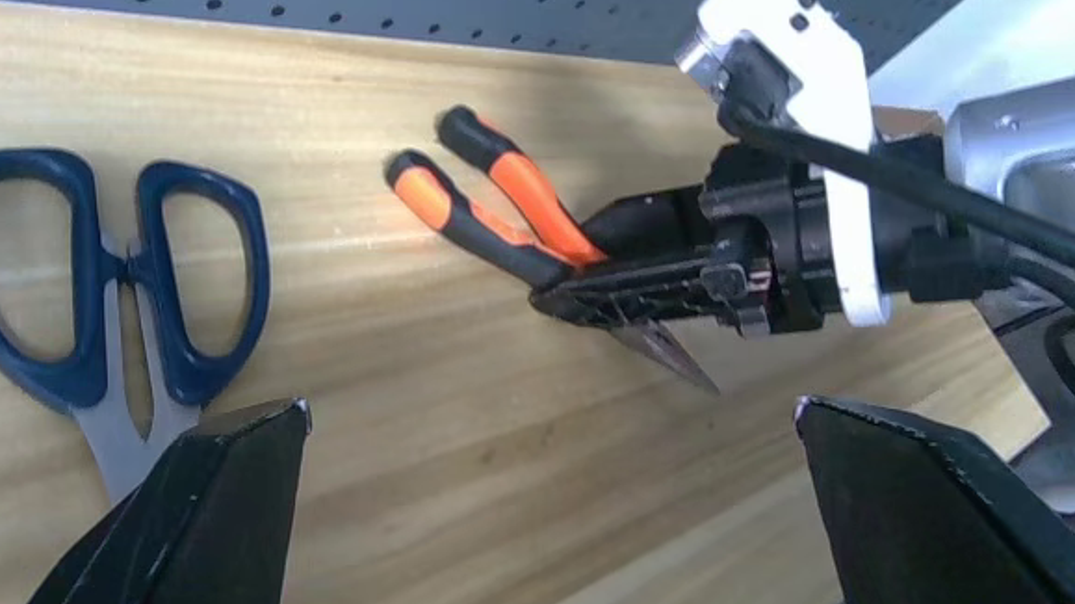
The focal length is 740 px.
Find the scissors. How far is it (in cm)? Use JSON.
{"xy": [80, 385], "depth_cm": 18.8}
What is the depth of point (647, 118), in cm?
39.5
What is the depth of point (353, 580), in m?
0.211
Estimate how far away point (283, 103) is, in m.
0.267
